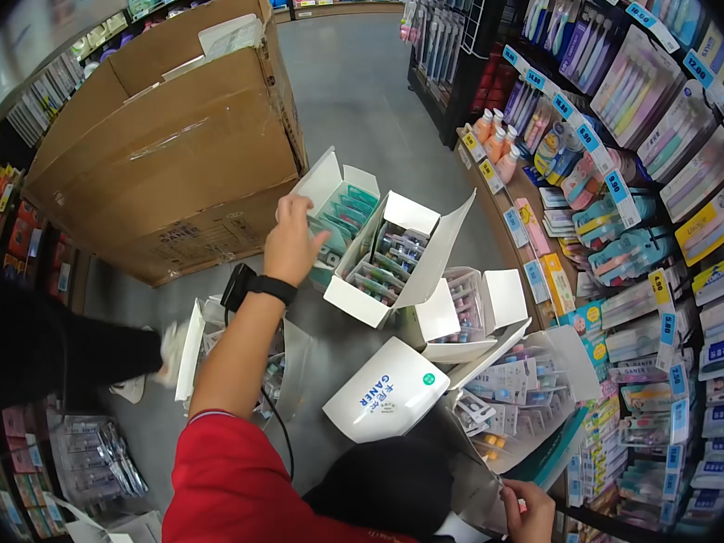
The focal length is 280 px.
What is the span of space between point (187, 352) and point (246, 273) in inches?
8.47

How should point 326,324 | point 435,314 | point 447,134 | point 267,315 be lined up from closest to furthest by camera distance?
point 267,315 < point 435,314 < point 326,324 < point 447,134

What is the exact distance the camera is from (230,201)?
508 mm

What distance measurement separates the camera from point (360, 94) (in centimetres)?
103.7

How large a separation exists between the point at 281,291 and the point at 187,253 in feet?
1.56

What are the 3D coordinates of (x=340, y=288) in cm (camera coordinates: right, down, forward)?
(-3.4, 2.7, 44.9)

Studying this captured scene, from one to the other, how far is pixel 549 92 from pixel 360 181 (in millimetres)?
465

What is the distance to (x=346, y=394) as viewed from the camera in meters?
0.42

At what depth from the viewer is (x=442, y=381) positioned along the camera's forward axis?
1.331 ft

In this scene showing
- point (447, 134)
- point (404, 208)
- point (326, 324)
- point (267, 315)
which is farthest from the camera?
point (447, 134)

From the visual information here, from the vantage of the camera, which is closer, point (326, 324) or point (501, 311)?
point (501, 311)

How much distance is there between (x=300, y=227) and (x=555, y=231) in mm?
645

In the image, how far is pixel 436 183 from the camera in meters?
0.83

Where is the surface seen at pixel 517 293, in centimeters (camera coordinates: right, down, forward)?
(26.1, 3.7, 42.4)

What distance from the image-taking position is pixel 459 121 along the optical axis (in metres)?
0.77

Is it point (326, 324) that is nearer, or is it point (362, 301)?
point (362, 301)

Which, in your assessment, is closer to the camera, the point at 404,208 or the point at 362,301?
the point at 362,301

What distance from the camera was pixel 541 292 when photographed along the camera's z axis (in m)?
0.57

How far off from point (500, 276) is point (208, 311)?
531 mm

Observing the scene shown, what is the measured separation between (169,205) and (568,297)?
87.8cm

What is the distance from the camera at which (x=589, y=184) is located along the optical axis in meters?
0.45

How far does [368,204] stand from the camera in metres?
0.57

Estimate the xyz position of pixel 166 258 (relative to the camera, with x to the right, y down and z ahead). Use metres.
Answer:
(-0.549, -0.037, 0.663)
